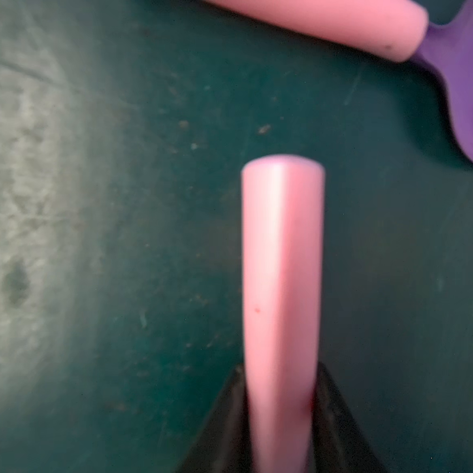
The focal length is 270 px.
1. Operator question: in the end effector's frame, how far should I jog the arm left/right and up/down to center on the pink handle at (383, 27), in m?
right 0.038; up 0.105
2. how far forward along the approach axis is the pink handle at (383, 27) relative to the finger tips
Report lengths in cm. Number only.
5.3
